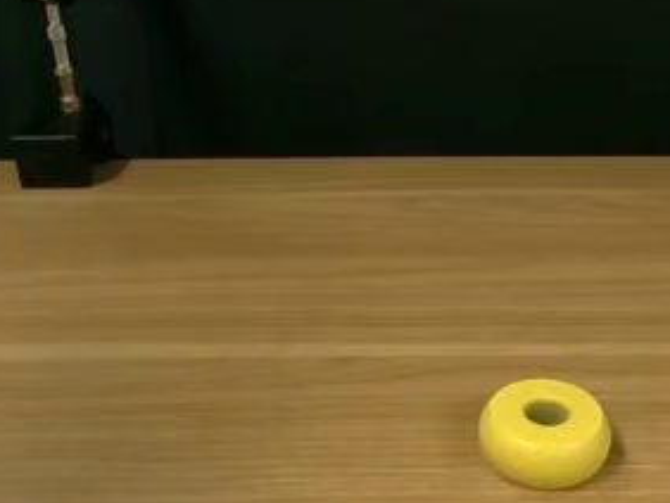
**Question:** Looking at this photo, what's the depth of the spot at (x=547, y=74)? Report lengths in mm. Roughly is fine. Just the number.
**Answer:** 675

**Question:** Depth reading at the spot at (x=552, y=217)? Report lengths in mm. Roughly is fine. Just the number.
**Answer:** 533

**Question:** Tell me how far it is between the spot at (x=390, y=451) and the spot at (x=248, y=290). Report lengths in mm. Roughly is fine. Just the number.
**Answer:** 147

